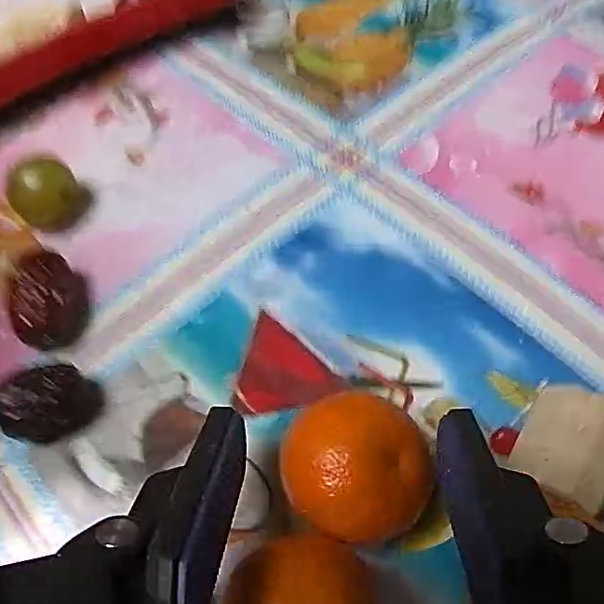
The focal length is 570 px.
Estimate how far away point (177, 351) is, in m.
0.154
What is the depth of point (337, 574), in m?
0.099
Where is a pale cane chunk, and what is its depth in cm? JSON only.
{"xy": [572, 442], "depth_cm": 12.1}
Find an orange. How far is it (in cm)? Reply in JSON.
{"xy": [358, 465], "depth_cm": 10.1}
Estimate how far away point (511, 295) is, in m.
0.166
